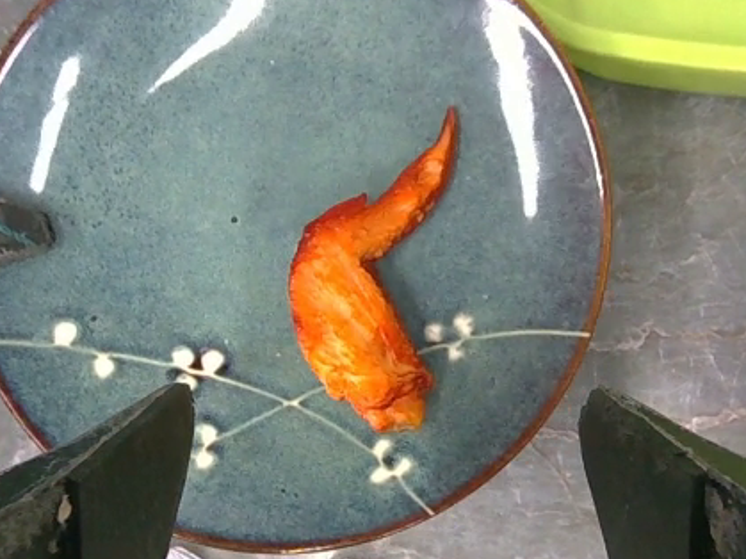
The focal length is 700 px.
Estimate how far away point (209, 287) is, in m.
0.239
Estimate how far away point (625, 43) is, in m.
0.239
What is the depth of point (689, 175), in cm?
30.6
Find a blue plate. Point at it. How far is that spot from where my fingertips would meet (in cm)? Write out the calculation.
Where the fingertips would meet: pixel (383, 405), depth ≈ 14.9 cm
Blue plate: pixel (241, 70), depth ≈ 23.4 cm
Forward = object depth - fingertip depth = 23.4 - 14.9 = 8.5 cm
Right of the fingertips ≈ -4.9 cm
Down from the fingertips ≈ -10.2 cm
Total distance = sqrt(forward^2 + right^2 + down^2) = sqrt(8.5^2 + (-4.9)^2 + (-10.2)^2) = 14.2 cm
